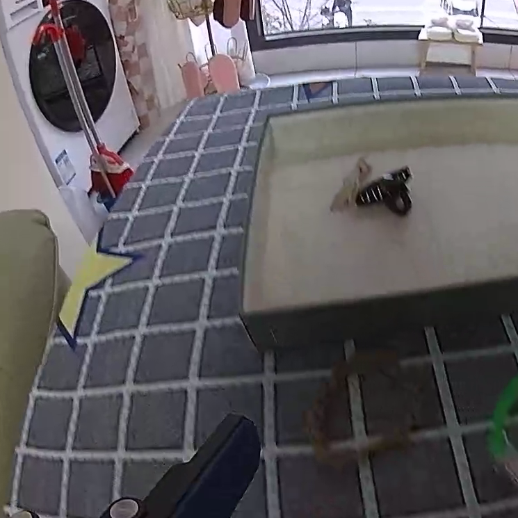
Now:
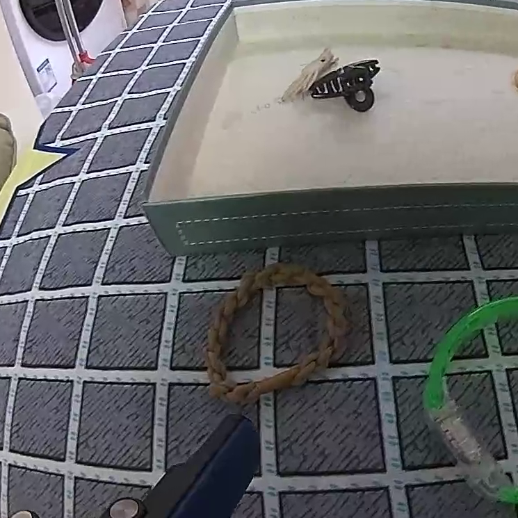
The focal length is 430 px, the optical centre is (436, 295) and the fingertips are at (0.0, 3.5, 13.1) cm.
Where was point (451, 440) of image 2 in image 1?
[514, 476]
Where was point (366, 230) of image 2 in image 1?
[423, 320]
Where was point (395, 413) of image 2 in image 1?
[468, 461]
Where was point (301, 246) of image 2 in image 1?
[372, 337]
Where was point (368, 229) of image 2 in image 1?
[425, 319]
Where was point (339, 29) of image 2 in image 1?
[367, 135]
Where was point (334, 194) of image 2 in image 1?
[399, 297]
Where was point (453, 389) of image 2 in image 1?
[511, 438]
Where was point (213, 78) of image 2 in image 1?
[266, 191]
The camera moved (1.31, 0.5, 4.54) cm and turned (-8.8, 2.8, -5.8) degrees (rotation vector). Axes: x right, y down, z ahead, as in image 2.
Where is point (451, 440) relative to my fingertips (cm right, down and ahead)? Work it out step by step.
Same point in image 1: (514, 476)
Lens distortion: too large to triangulate
Estimated depth ≈ 13.1 cm
Right of the camera ≈ 0.5 cm
Down from the camera ≈ 4.6 cm
Offset = (right, down, depth) - fingertips = (0.5, 4.6, 13.1) - (0.0, 3.5, 13.1) = (0.5, 1.1, 0.0) cm
Is that point where the fingertips would close? maybe
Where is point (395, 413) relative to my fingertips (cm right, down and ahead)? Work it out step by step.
Same point in image 1: (468, 461)
Lens distortion: small
Without the rotation = (468, 461) rotated by (8.8, -2.8, 5.8) degrees = (433, 390)
Parallax in x = 433 - 395 = 38 px
Pixels from centre = 433 - 436 = -3 px
Depth = (focal length × move right - pixels from centre × move ahead) / parallax = (430 × 1.31 - (-3) × 4.54) / 38 = (563.3 - (-13.62)) / 38 = 576.92 / 38 = 15.2 cm
Right of the camera = (x - centre x) × depth / focal length = (395 - 436) × 15.2 / 430 = -1.4 cm
Down from the camera = (y - centre y) × depth / focal length = (413 - 295) × 15.2 / 430 = 4.2 cm
Offset = (right, down, depth) - fingertips = (-1.4, 4.2, 15.2) - (0.0, 3.5, 13.1) = (-1.4, 0.7, 2.1) cm
Is that point where the fingertips would close? no
